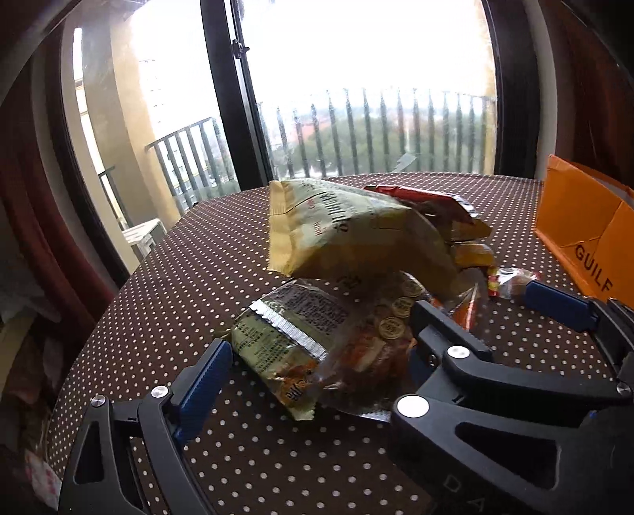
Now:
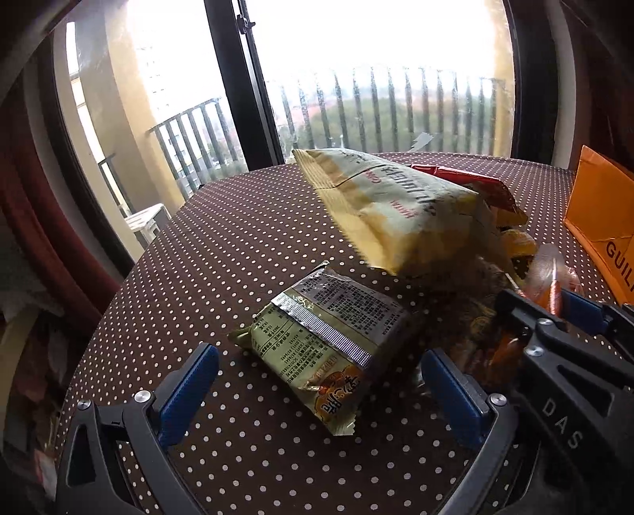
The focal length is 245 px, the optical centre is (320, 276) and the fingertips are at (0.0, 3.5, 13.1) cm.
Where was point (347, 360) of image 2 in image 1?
[309, 356]
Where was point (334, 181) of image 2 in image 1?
[286, 208]
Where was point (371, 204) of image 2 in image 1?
[301, 225]
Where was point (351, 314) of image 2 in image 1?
[316, 318]
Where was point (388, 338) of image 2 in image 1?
[344, 338]
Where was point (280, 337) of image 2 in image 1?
[255, 337]
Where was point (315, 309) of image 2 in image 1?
[285, 313]
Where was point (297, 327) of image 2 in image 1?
[269, 328]
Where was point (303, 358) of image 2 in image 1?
[272, 354]
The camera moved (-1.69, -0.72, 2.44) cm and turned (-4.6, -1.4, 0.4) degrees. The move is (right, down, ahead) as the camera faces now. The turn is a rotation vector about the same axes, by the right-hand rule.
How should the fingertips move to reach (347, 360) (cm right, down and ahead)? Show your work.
Match in image 1: (309, 356)
Lens distortion: small
With the camera's turn undone = (309, 356) rotated by (4.6, 1.4, -0.4) degrees = (316, 335)
Shift in x = 316 - 347 = -31 px
Pixels from centre = 316 - 320 = -4 px
Depth = (focal length * move right - pixels from centre * move ahead) / shift = (245 * (-1.69) - (-4) * 2.44) / (-31) = (-414.05 - (-9.76)) / (-31) = -404.29 / (-31) = 13.0 cm
Right of the camera ~ 1.5 cm
Down from the camera ~ 4.7 cm
Offset = (right, down, depth) - fingertips = (1.5, 4.7, 13.0) - (0.0, 3.5, 13.1) = (1.5, 1.2, -0.1) cm
If I closed now, would that point be between the fingertips? maybe
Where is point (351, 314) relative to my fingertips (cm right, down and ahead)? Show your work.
Match in image 1: (316, 318)
Lens distortion: small
With the camera's turn undone = (316, 318) rotated by (4.6, 1.4, -0.4) degrees = (322, 298)
Shift in x = 322 - 351 = -29 px
Pixels from centre = 322 - 320 = 2 px
Depth = (focal length * move right - pixels from centre * move ahead) / shift = (245 * (-1.69) - 2 * 2.44) / (-29) = (-414.05 - 4.88) / (-29) = -418.93 / (-29) = 14.4 cm
Right of the camera = (x - centre x) * depth / focal length = (351 - 320) * 14.4 / 245 = 1.8 cm
Down from the camera = (y - centre y) * depth / focal length = (314 - 276) * 14.4 / 245 = 2.2 cm
Offset = (right, down, depth) - fingertips = (1.8, 2.2, 14.4) - (0.0, 3.5, 13.1) = (1.8, -1.3, 1.3) cm
If I closed now, would that point be between the fingertips? no
